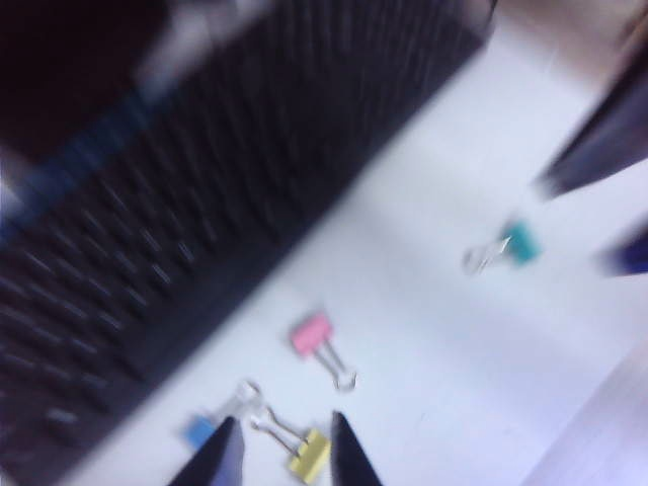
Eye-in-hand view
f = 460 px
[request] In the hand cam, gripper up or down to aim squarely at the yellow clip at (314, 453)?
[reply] down
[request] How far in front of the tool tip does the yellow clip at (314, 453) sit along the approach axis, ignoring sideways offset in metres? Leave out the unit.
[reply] 0.109
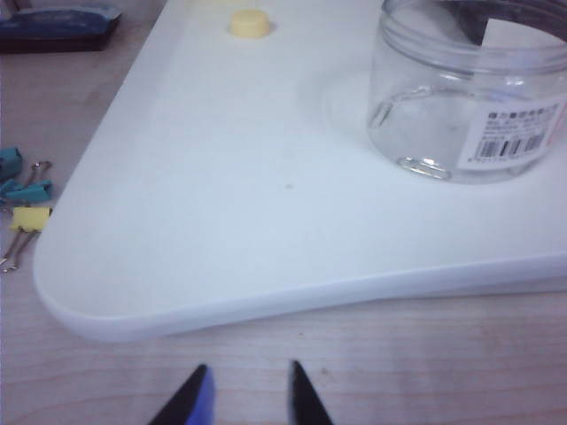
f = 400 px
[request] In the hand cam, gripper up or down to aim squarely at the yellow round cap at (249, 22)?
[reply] up
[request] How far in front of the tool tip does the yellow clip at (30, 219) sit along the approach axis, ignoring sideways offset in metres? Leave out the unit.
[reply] 0.172
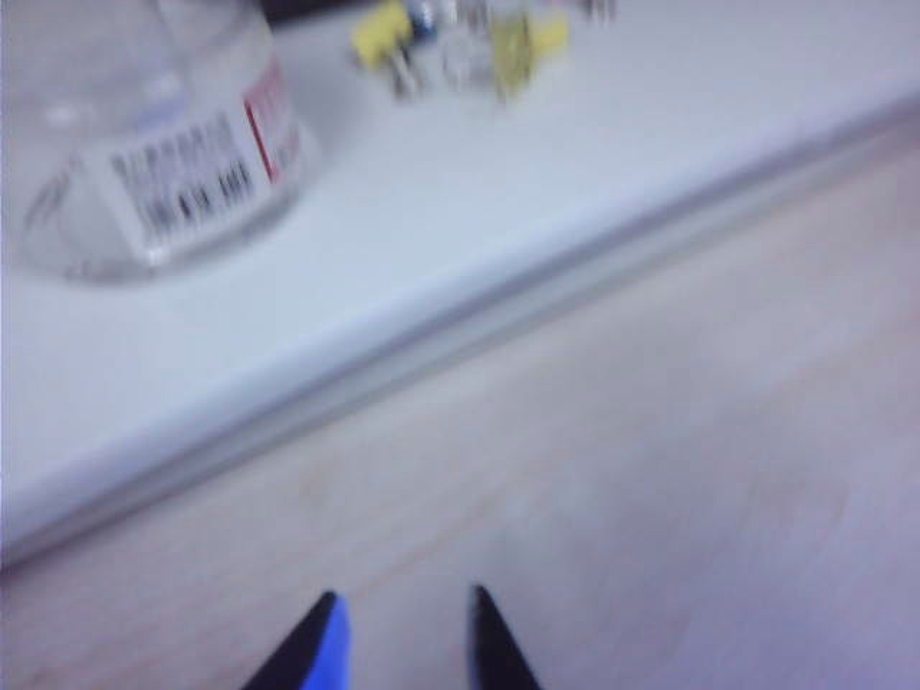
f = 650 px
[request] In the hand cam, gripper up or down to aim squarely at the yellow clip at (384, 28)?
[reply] up
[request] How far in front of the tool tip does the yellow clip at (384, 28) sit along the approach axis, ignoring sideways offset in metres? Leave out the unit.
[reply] 0.242
